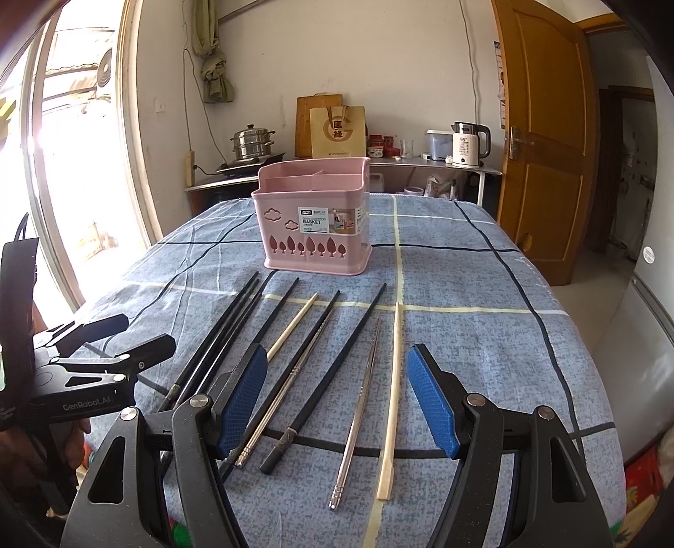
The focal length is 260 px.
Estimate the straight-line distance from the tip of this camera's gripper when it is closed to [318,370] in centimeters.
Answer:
9.2

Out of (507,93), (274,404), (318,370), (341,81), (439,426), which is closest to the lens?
(439,426)

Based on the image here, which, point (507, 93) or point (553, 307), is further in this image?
point (507, 93)

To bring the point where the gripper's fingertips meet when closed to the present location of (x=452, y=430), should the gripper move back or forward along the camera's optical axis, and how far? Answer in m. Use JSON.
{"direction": "back", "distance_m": 0.066}

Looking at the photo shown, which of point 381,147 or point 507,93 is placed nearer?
point 507,93

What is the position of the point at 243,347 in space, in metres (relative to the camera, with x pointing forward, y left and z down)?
(0.238, 0.090, 0.063)

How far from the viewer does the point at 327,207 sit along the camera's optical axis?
0.298 meters

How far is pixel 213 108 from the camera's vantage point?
1.445 m

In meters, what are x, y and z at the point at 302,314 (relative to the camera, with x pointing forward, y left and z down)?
(0.272, 0.034, 0.033)

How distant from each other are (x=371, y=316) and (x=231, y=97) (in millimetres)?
1985

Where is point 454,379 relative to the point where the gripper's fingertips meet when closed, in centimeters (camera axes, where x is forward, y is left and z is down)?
(-4.5, -4.3, -0.1)

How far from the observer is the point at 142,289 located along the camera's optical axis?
34.1 cm

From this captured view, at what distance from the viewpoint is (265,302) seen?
0.295 metres

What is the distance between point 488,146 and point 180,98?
1.821m

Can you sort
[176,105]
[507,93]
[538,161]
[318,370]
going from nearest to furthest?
[318,370] → [507,93] → [538,161] → [176,105]

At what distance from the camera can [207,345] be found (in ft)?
0.787

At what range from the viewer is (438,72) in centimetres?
115.4

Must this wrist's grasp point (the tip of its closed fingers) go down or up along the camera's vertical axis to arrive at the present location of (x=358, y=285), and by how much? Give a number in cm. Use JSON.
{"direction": "up", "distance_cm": 3.4}

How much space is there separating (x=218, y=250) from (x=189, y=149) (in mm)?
1417

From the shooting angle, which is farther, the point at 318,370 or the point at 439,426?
the point at 318,370

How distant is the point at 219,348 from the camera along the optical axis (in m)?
0.237

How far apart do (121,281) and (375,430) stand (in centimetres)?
49.9

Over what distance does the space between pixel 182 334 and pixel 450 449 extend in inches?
11.26

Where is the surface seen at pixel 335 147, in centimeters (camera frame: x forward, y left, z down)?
(134.2, 0.0, -77.6)

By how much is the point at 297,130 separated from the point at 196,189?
2.522 ft

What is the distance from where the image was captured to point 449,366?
0.659 feet

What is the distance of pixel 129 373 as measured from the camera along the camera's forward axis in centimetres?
10.8
